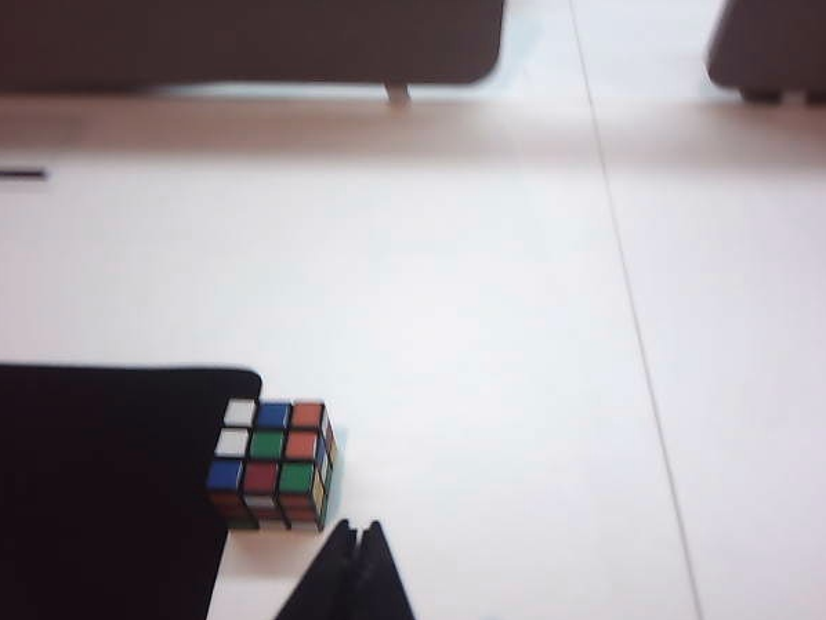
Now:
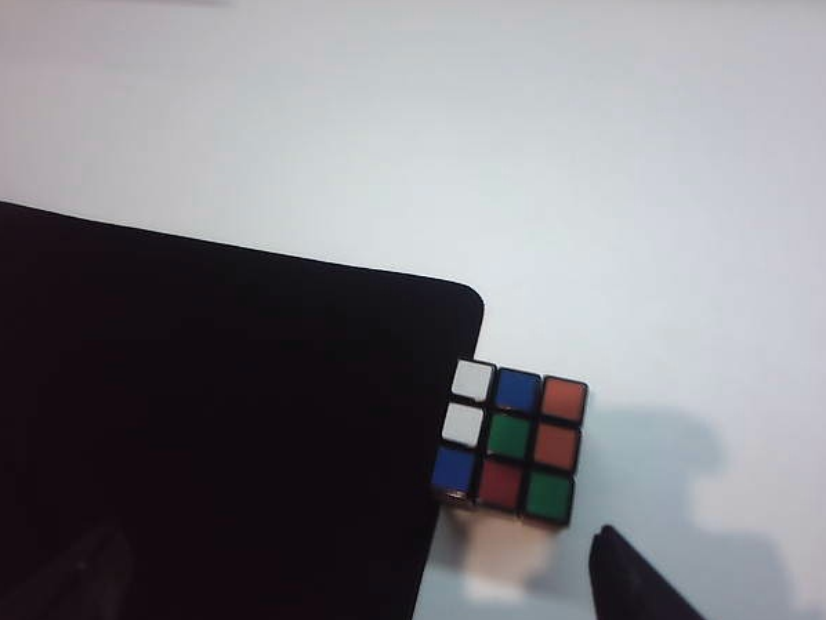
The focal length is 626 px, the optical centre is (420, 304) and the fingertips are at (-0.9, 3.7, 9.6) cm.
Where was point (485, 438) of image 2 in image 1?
[249, 449]
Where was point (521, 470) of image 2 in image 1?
[276, 466]
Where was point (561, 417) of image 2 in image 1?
[306, 426]
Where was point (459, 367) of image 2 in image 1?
[229, 405]
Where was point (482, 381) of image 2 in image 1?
[247, 411]
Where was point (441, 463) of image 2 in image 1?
[214, 472]
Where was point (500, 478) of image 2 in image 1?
[260, 475]
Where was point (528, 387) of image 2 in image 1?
[282, 411]
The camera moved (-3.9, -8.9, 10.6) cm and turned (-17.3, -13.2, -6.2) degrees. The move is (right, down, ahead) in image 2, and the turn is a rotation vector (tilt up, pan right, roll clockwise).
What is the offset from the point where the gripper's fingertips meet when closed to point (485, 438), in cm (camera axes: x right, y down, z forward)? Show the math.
In image 1: (249, 449)
Lens distortion: small
Corrected for the turn = (249, 449) rotated by (17.3, 13.2, 6.2) degrees = (396, 245)
Disparity in y = 245 - 438 = -193 px
Pixels from centre = 245 - 304 = -59 px
Depth = (focal length * move down - pixels from centre * move ahead) / disparity = (626 * (-8.9) - (-59) * 10.6) / (-193) = (-5571.4 - (-625.4)) / (-193) = -4946 / (-193) = 25.6 cm
Right of the camera = (x - centre x) * depth / focal length = (485 - 420) * 25.6 / 626 = 2.7 cm
Down from the camera = (y - centre y) * depth / focal length = (438 - 304) * 25.6 / 626 = 5.5 cm
Offset = (right, down, depth) - fingertips = (2.7, 5.5, 25.6) - (-0.9, 3.7, 9.6) = (3.6, 1.8, 16.0) cm
Between the fingers? no
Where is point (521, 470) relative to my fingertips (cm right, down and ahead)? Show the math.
In image 1: (276, 466)
Lens distortion: small
Corrected for the turn = (276, 466) rotated by (17.3, 13.2, 6.2) degrees = (420, 263)
Disparity in y = 263 - 470 = -207 px
Pixels from centre = 263 - 304 = -41 px
Depth = (focal length * move down - pixels from centre * move ahead) / disparity = (626 * (-8.9) - (-41) * 10.6) / (-207) = (-5571.4 - (-434.6)) / (-207) = -5136.8 / (-207) = 24.8 cm
Right of the camera = (x - centre x) * depth / focal length = (521 - 420) * 24.8 / 626 = 4.0 cm
Down from the camera = (y - centre y) * depth / focal length = (470 - 304) * 24.8 / 626 = 6.6 cm
Offset = (right, down, depth) - fingertips = (4.0, 6.6, 24.8) - (-0.9, 3.7, 9.6) = (4.9, 2.9, 15.2) cm
Between the fingers? no
